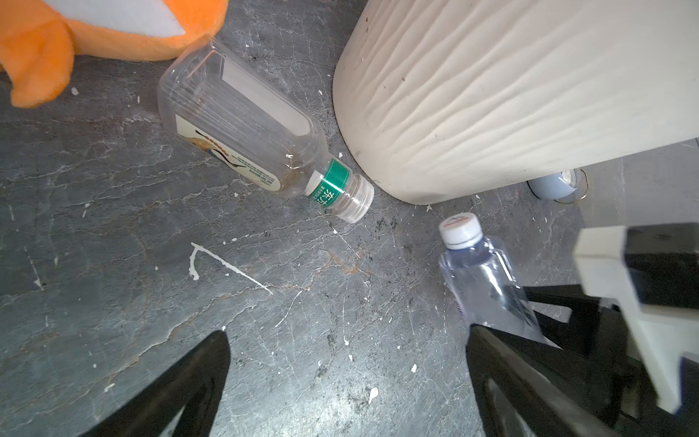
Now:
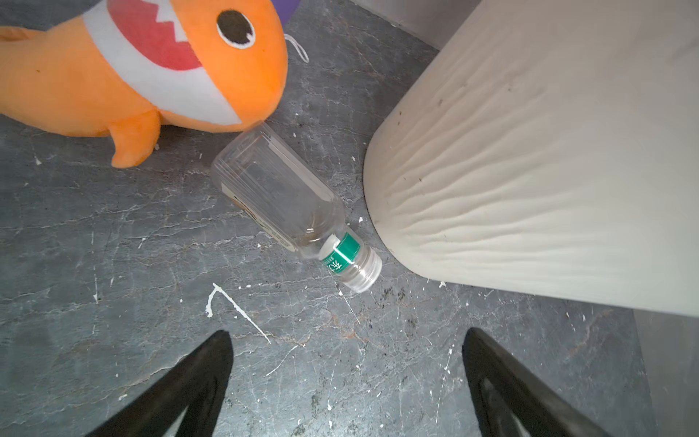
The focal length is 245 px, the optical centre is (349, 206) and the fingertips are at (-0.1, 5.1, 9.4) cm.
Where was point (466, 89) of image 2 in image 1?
out of view
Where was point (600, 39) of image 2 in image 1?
out of view
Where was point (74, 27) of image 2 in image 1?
out of view
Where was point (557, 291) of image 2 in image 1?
[551, 158]
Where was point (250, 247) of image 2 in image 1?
[227, 198]
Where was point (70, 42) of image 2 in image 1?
out of view
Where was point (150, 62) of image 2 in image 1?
out of view
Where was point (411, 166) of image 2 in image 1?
[391, 68]
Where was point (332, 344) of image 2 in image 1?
[337, 282]
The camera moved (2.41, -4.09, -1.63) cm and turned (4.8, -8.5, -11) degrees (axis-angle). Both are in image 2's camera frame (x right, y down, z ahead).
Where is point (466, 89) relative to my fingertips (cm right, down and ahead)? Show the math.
Match in image 1: out of view, so can't triangulate
Depth ≈ 14.7 cm
Right of the camera ≈ 7.0 cm
Down from the camera ≈ -6.6 cm
From the fingertips = (right, down, depth) - fingertips = (7.0, -6.6, 14.7) - (-0.1, 5.1, 9.4) = (7.1, -11.7, 5.3) cm
Would the fingertips close on that exact spot? no
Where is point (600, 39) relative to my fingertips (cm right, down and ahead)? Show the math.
Match in image 1: out of view, so can't triangulate
Depth ≈ 8.8 cm
Right of the camera ≈ 9.1 cm
Down from the camera ≈ -5.6 cm
From the fingertips = (right, down, depth) - fingertips = (9.1, -5.6, 8.8) - (-0.1, 5.1, 9.4) = (9.2, -10.7, -0.6) cm
Would the fingertips close on that exact spot? no
